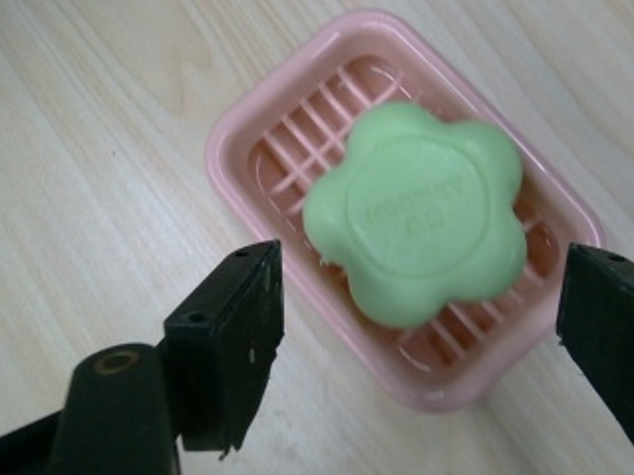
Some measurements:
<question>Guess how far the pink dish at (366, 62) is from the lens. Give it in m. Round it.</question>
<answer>The camera is 0.15 meters from the pink dish at (366, 62).</answer>
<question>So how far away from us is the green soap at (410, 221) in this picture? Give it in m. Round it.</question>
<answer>Roughly 0.12 meters from the viewpoint.</answer>
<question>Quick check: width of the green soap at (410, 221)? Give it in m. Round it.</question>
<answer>0.06 meters or so.</answer>
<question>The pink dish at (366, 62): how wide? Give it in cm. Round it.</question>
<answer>roughly 8 centimeters</answer>
